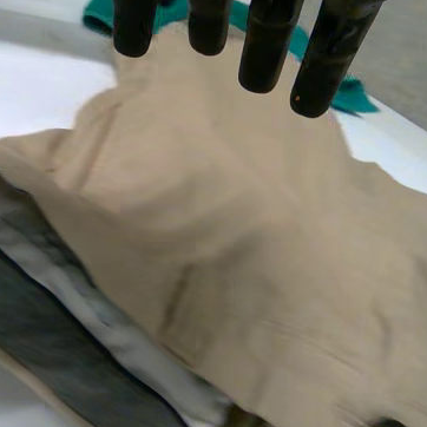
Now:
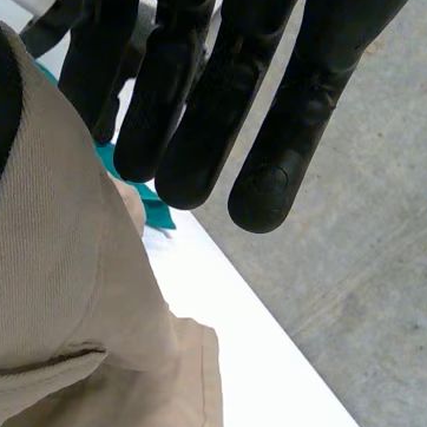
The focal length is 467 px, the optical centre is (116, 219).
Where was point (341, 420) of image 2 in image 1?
out of view
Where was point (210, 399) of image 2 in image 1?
out of view
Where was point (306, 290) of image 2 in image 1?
out of view
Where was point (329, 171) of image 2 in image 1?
out of view
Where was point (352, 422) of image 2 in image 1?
out of view
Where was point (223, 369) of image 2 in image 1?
out of view
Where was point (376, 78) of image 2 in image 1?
out of view
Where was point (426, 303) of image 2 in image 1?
out of view
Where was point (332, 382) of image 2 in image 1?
out of view
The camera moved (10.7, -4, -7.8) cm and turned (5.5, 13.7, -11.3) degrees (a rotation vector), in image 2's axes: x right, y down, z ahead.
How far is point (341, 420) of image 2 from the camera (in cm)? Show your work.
In image 1: out of view, so can't triangulate
Depth ≈ 64.0 cm
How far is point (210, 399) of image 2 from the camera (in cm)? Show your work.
In image 1: out of view, so can't triangulate
Depth ≈ 44.8 cm
